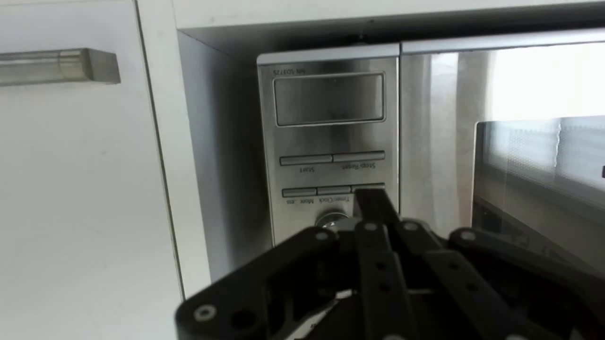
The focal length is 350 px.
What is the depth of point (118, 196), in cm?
21.3
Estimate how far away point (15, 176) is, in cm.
20.8
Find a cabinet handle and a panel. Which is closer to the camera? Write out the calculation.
Cabinet handle: pixel (87, 66), depth ≈ 17.0 cm
Panel: pixel (331, 140), depth ≈ 21.9 cm
Compare the depths: 17.0 < 21.9
Answer: cabinet handle
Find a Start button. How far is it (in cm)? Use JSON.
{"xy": [306, 161], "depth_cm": 22.2}
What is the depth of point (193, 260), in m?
0.22
